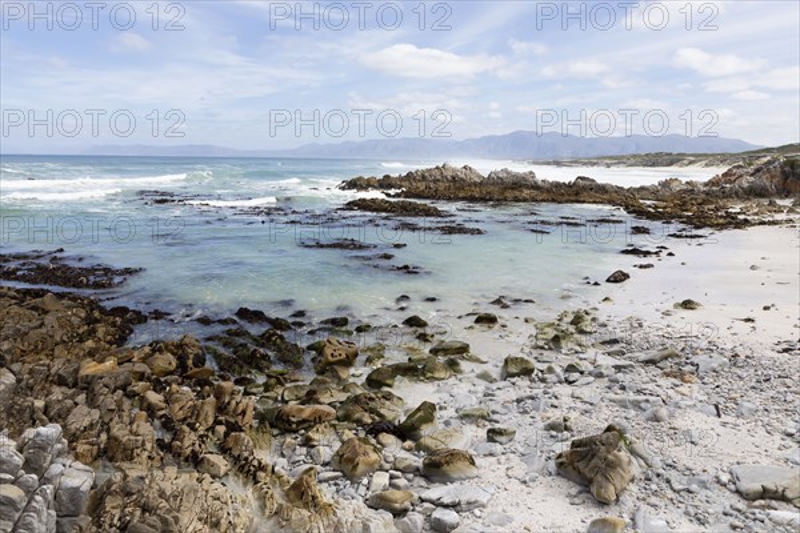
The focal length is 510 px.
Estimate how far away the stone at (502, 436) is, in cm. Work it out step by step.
Endpoints: (486, 433), (514, 436)
Real size ≈ 35.2 cm
Size in pixels = sqrt((514 - 486)^2 + (436 - 433)^2) = 28 px
Depth = focal length * real size / size in pixels = 510 * 35.2 / 28 = 641.1 cm
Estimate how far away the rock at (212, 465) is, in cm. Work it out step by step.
Endpoints: (197, 466), (230, 466)
Real size ≈ 35.1 cm
Size in pixels = 230 - 197 = 33 px
Depth = focal length * real size / size in pixels = 510 * 35.1 / 33 = 542.5 cm
